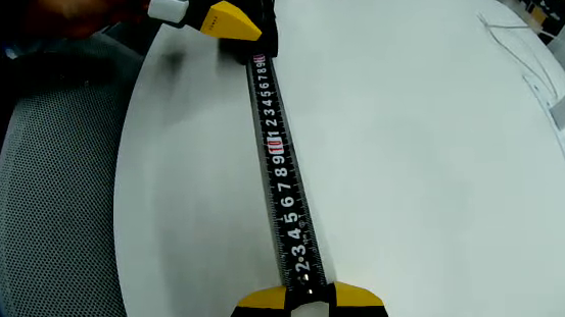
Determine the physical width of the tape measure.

approximately 2.2 centimeters

